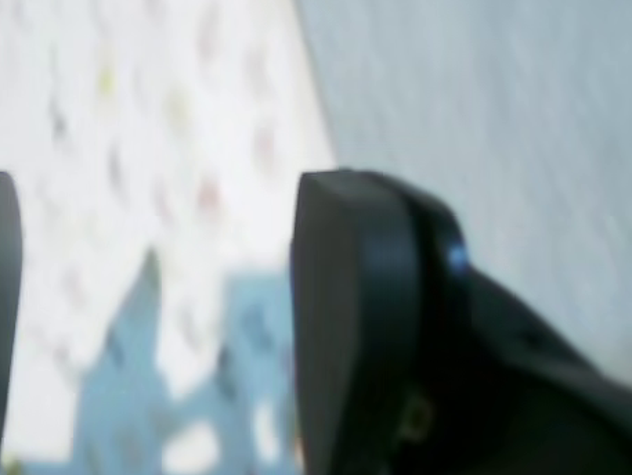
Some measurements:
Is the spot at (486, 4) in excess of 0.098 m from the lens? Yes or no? yes
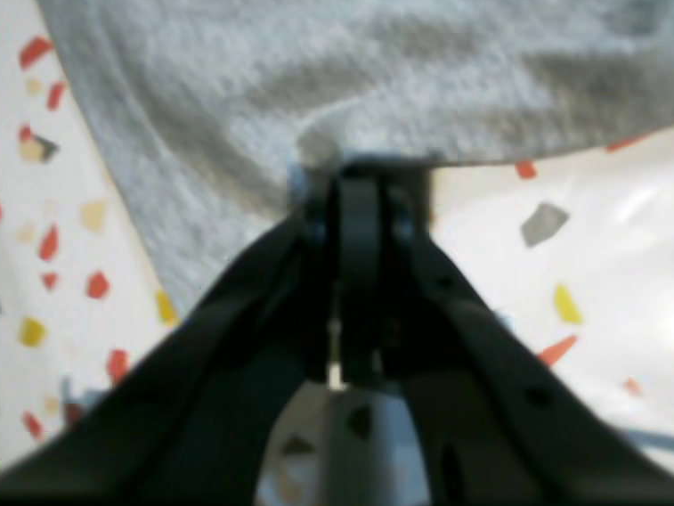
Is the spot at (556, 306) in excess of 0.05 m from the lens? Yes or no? yes
